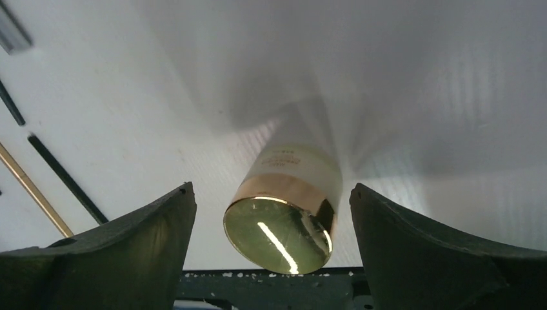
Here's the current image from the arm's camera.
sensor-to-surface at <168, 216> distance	10.9 centimeters.
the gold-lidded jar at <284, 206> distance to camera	12.0 centimeters.
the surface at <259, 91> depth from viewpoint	14.4 centimeters.
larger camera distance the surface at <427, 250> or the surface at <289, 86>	The surface at <289, 86>.
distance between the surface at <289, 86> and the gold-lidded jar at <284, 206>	5.9 centimeters.
